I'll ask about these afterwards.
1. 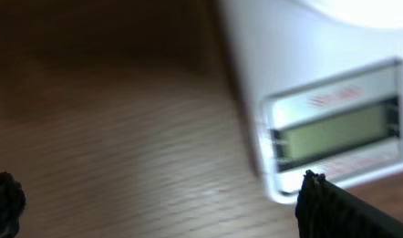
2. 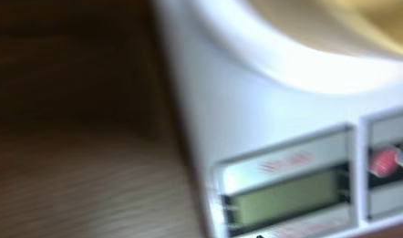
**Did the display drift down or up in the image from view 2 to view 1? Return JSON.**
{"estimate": "up"}

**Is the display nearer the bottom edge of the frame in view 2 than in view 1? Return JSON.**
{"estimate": "yes"}

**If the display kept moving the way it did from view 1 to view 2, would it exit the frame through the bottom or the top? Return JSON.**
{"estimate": "the bottom"}

